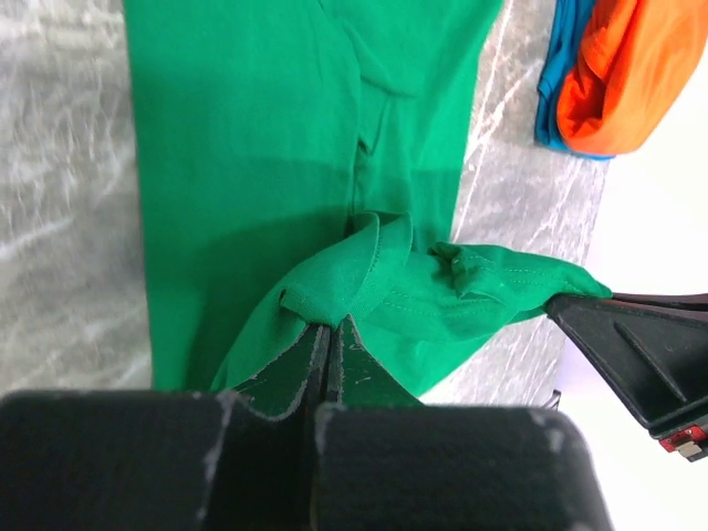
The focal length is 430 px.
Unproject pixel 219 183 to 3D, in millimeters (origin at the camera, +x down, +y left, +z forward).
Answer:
(-37, 58, 188)

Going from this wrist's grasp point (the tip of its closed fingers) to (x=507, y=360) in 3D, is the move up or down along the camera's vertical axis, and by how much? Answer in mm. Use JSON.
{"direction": "down", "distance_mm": 95}

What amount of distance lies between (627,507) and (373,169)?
790mm

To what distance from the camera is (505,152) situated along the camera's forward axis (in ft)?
1.259

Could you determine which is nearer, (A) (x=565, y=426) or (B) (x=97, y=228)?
(A) (x=565, y=426)

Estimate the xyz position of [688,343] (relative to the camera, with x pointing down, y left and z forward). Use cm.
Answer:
(3.8, -16.9, 21.5)

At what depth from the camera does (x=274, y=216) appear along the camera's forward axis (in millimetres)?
209

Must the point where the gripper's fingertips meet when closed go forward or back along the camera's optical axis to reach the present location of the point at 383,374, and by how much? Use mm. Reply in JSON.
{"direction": "back", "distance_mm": 59}

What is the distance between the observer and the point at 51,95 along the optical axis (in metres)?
0.144

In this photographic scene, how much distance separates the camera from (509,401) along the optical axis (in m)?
0.577

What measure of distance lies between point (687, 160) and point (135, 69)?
687 mm

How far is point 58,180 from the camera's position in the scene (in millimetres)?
152

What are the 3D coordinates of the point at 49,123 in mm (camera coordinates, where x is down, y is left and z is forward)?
(-49, 103, 146)

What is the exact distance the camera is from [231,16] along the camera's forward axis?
17.1 cm

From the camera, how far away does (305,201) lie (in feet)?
0.712

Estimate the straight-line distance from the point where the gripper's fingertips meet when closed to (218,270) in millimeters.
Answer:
77

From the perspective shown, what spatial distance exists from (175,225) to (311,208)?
2.65 inches

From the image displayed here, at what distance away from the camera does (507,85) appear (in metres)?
0.356

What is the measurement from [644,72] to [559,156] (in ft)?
0.346

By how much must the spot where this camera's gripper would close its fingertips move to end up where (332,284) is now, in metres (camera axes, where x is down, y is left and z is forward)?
(-0.012, 0.001, 0.000)

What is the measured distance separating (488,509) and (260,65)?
7.61 inches

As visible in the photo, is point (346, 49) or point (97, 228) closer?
point (97, 228)

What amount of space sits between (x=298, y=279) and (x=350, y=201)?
9.2cm

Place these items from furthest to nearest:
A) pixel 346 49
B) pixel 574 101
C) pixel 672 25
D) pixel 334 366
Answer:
pixel 672 25 → pixel 574 101 → pixel 346 49 → pixel 334 366

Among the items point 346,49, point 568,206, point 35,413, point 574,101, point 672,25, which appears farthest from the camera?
point 568,206

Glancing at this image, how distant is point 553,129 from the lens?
1.331 ft

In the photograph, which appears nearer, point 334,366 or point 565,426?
point 565,426
